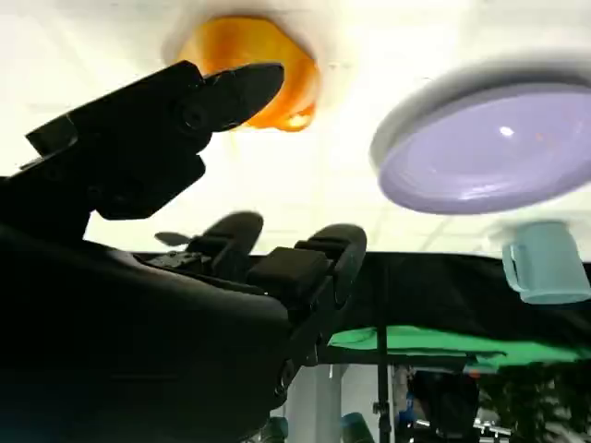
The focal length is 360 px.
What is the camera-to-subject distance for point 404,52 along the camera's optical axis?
0.23 meters

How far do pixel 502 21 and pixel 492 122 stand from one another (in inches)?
3.92

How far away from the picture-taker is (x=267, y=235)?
0.56 meters

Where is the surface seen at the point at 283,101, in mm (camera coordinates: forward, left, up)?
(240, 8, 82)

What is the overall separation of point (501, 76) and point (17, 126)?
397mm

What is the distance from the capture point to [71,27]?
222mm

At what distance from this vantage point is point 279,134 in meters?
0.32

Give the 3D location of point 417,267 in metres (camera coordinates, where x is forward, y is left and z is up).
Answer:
(0.921, -0.310, -0.108)

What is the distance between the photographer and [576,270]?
0.45 meters

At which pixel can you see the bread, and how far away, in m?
(245, 44), 0.215 m

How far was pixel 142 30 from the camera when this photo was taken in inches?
8.78

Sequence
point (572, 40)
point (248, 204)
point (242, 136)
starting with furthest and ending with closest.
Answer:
point (248, 204), point (242, 136), point (572, 40)

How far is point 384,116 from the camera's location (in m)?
0.29

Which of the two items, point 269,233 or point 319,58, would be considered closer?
point 319,58

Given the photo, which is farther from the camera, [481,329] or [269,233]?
[481,329]

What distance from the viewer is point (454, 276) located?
931 millimetres

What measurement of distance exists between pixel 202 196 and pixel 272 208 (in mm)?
89

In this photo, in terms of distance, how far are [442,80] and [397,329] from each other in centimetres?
75.7
